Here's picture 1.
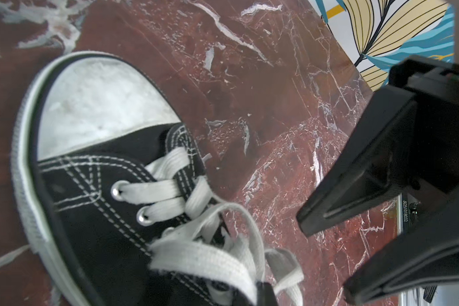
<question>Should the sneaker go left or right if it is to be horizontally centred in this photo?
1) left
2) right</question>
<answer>2</answer>
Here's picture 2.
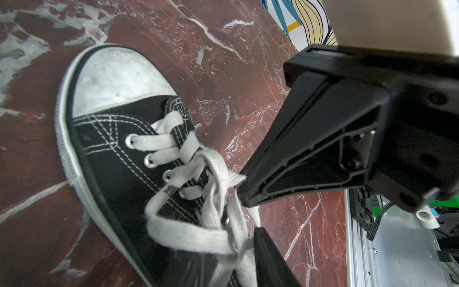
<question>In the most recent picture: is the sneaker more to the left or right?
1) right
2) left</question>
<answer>2</answer>
